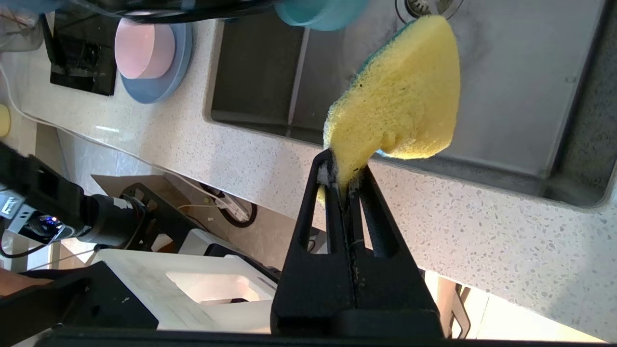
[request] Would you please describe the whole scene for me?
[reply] A black gripper holds a yellow sponge above a metal sink set in a pale speckled countertop. A pink bowl rests on a grey-blue plate on the counter, and part of a teal item is visible at the top of the photo. Below the counter edge there is some black and white equipment.
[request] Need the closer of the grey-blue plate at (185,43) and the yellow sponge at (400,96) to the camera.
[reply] The yellow sponge.
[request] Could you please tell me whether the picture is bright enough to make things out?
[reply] Yes, the scene is well lit, and the main objects are easy to make out.
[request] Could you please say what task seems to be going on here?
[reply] The gripper is holding a sponge over a sink, so it seems to be washing up or cleaning.
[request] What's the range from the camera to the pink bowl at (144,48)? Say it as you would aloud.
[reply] Fifty-one centimetres.
